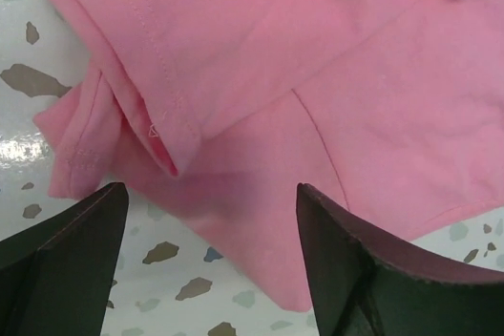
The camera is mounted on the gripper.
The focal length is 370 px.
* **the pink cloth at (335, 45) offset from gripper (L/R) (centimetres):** 6 to the right
